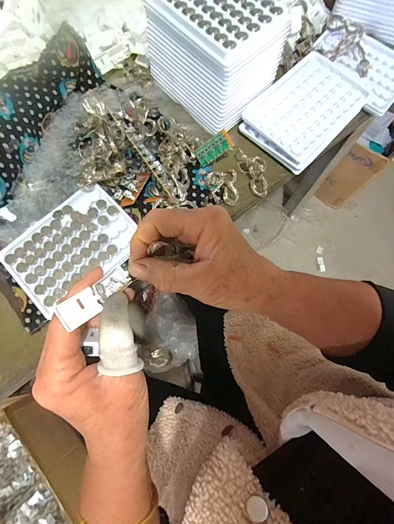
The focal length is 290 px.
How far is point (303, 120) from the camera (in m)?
0.348
